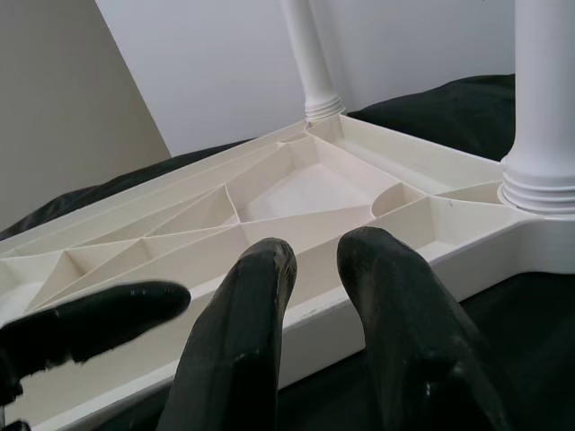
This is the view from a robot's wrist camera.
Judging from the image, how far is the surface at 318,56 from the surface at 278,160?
16.5 cm

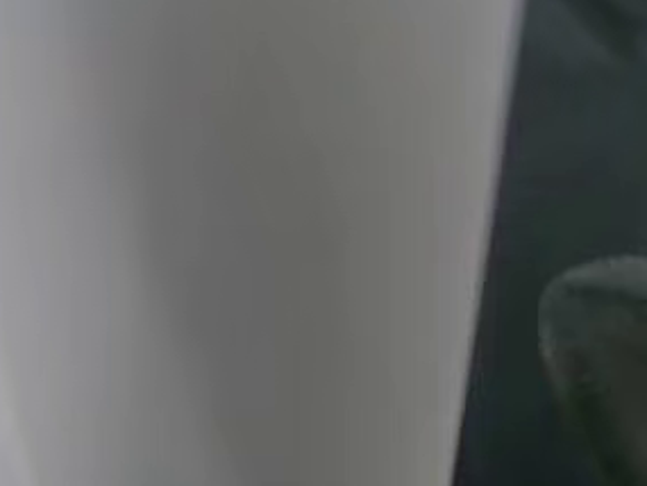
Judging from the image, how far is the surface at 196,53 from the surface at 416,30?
1.3 cm

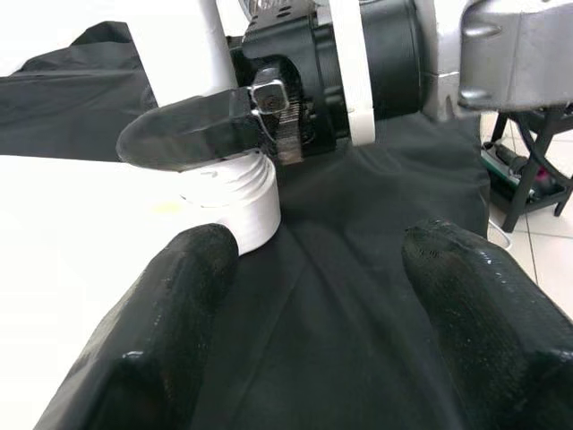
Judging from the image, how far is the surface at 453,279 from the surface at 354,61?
8.3 cm

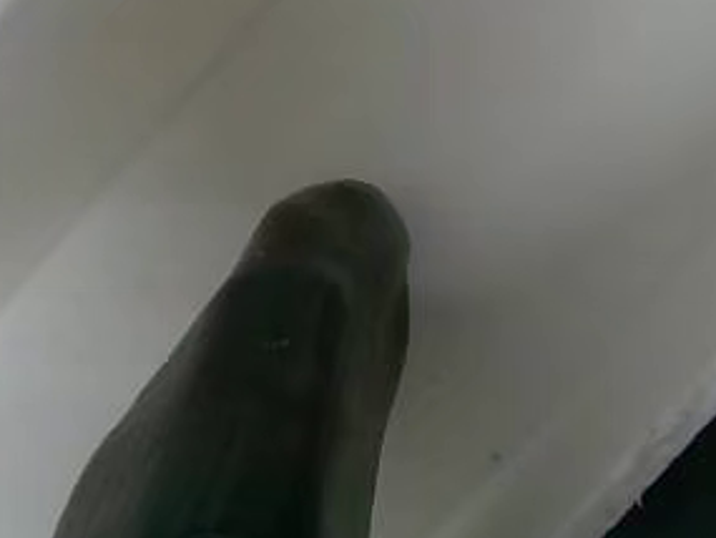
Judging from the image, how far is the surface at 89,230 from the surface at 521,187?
5.0 cm

